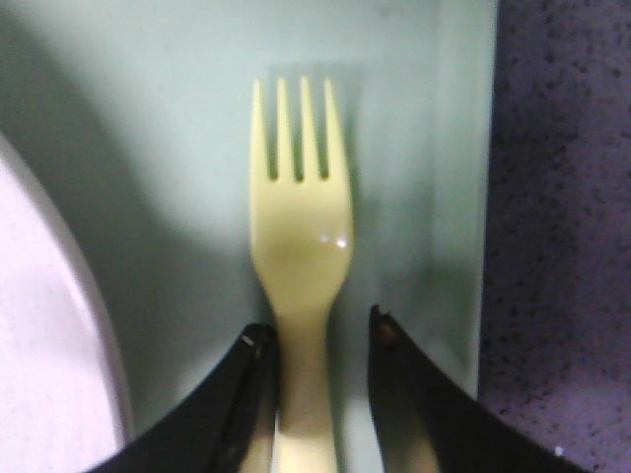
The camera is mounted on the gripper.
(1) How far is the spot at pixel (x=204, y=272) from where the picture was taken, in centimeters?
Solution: It's about 12.4 centimeters away.
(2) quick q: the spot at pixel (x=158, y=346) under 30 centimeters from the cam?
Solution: Yes
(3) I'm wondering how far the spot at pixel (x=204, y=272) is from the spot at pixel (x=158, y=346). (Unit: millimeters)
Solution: That's roughly 24 millimeters.
